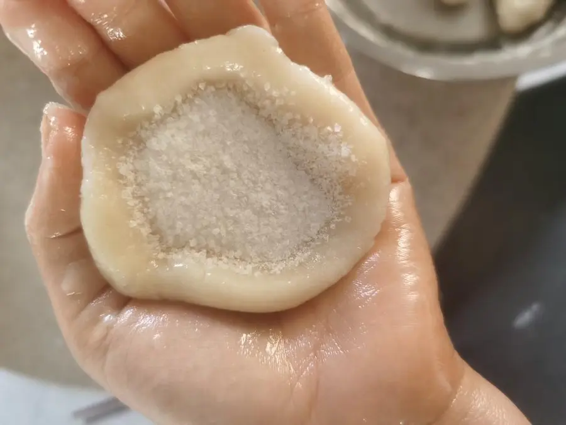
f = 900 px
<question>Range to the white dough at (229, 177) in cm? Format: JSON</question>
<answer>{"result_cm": 22.0}</answer>
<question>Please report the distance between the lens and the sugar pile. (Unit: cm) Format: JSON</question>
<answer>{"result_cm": 22.0}</answer>
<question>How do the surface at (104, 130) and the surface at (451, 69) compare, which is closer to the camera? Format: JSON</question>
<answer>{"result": "surface at (104, 130)"}</answer>
